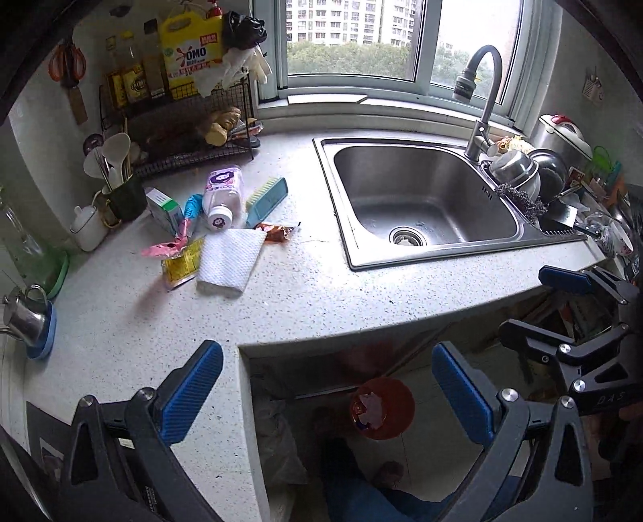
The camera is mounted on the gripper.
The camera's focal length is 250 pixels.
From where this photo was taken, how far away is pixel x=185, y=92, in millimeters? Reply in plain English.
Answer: The camera is separated from pixel x=185, y=92 by 365 mm.
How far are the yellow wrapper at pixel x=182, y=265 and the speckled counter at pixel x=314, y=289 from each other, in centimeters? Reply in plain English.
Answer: The distance from the yellow wrapper at pixel x=182, y=265 to the speckled counter at pixel x=314, y=289 is 20.0 cm.
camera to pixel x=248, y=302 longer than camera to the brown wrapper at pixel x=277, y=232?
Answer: no
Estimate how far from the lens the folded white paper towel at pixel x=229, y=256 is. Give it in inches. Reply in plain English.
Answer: The camera sees the folded white paper towel at pixel x=229, y=256 at a depth of 12.6 in.
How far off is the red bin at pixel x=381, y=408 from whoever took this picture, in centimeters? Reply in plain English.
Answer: Looking through the camera, the red bin at pixel x=381, y=408 is about 83.5 cm away.
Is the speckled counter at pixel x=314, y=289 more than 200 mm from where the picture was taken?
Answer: yes
